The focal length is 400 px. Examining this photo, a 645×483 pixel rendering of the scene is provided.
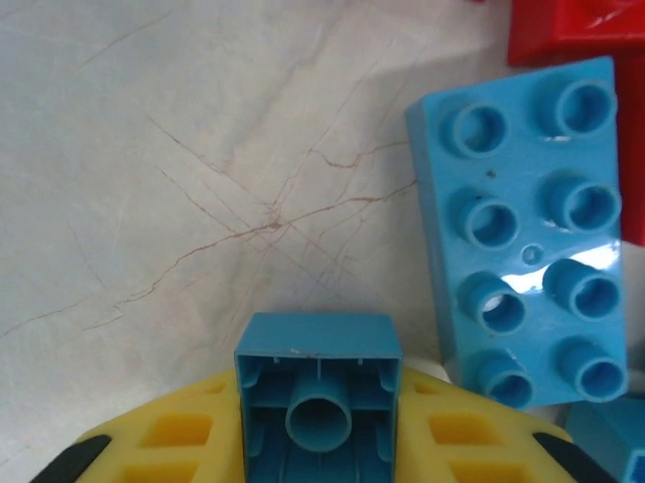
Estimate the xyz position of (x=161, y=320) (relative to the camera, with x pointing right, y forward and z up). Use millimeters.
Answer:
(-39, 100, -20)

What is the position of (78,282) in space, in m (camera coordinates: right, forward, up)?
(-0.060, 0.099, -0.010)

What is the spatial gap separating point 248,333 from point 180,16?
0.228ft

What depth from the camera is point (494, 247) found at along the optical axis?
69mm

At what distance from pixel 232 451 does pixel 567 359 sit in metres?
0.064

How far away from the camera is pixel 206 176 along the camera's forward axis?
0.299ft

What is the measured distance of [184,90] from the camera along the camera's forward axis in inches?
3.44

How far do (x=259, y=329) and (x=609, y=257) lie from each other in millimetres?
68

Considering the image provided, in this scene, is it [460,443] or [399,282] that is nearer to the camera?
[460,443]

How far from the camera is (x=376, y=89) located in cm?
8.5

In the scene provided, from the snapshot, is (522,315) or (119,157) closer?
(522,315)

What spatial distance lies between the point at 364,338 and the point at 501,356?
0.026m

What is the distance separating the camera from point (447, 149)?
0.068 m

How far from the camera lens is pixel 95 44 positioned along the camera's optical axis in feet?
0.284

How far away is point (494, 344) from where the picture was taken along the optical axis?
0.075m

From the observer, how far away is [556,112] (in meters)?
0.064

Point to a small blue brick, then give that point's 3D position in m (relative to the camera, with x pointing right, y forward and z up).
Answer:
(317, 387), at (0.000, 0.076, -0.028)
